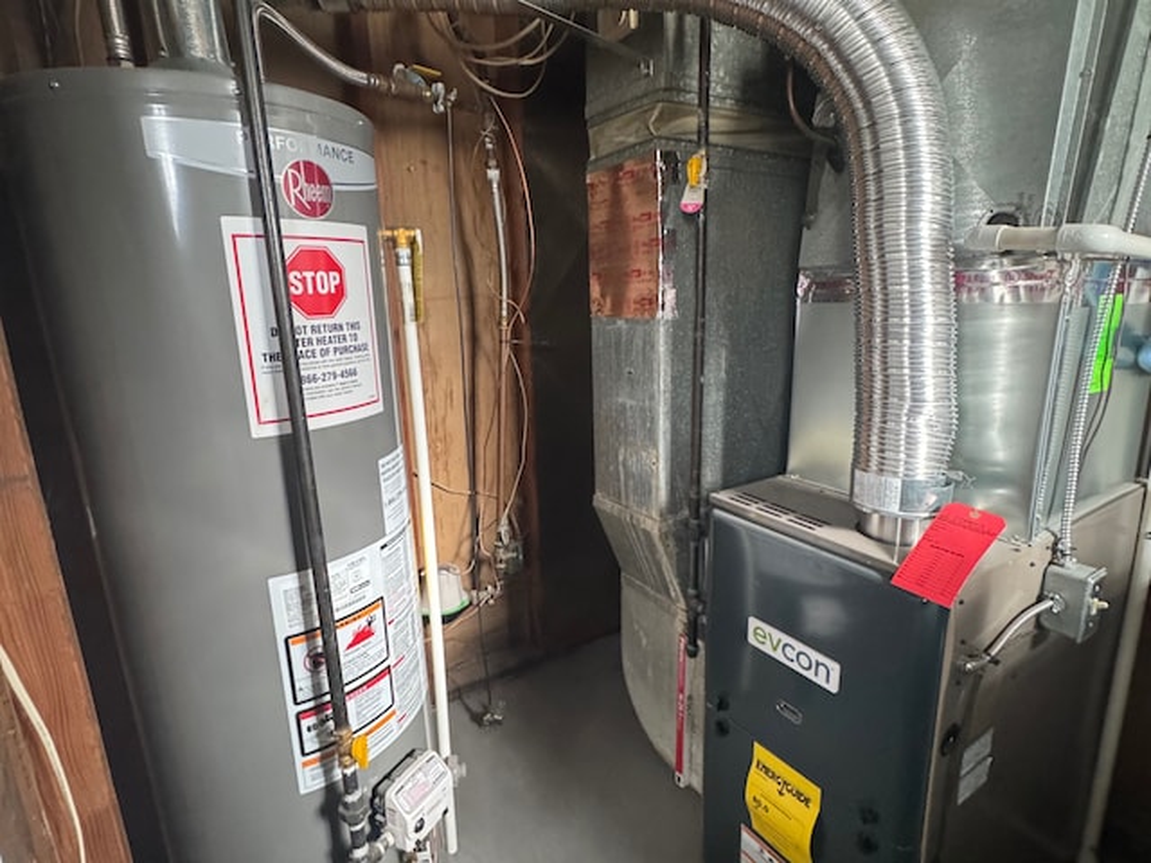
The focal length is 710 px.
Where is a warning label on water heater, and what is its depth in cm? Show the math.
Location: (362, 655)
Edge pixels: (315, 788), (380, 540)
Size in the image = √((380 − 315)² + (788 − 540)²) = 256 px
Physical size ≈ 36.8 cm
Depth = focal length × physical size ÷ size in the image = 710 × 36.8 ÷ 256 = 102.1 cm
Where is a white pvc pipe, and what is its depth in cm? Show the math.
Location: (428, 520)
Edge pixels: (401, 245), (455, 849)
Size in the image = √((455 − 401)² + (849 − 245)²) = 606 px
Physical size ≈ 104.4 cm
Depth = focal length × physical size ÷ size in the image = 710 × 104.4 ÷ 606 = 122.3 cm
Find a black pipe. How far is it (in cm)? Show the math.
Location: (698, 369)
Edge pixels: (693, 655), (709, 18)
Size in the image = √((709 − 693)² + (655 − 18)²) = 637 px
Physical size ≈ 120.0 cm
Depth = focal length × physical size ÷ size in the image = 710 × 120.0 ÷ 637 = 133.8 cm
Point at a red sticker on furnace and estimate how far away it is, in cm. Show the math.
Location: (948, 552)
Edge pixels: (912, 592), (984, 511)
Size in the image = √((984 − 912)² + (592 − 511)²) = 108 px
Physical size ≈ 14.3 cm
Depth = focal length × physical size ÷ size in the image = 710 × 14.3 ÷ 108 = 94.0 cm
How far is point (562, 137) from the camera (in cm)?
184.8
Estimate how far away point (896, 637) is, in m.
0.984
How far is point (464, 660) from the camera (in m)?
2.050
